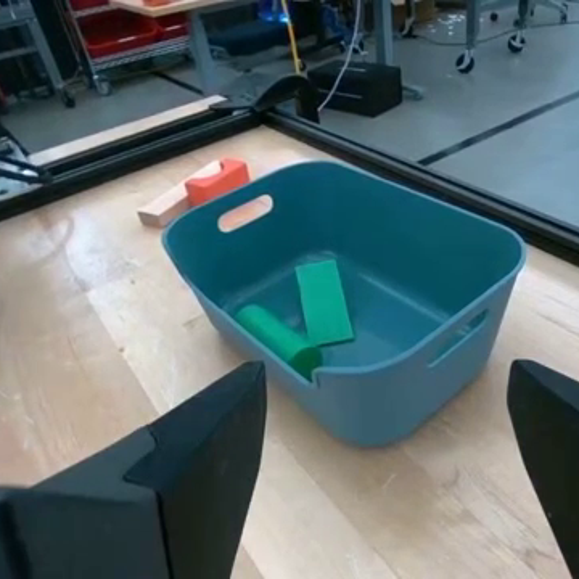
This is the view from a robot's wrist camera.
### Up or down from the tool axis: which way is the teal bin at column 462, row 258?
down

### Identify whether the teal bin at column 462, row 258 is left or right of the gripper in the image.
right

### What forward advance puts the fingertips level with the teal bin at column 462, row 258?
about 21.1 cm

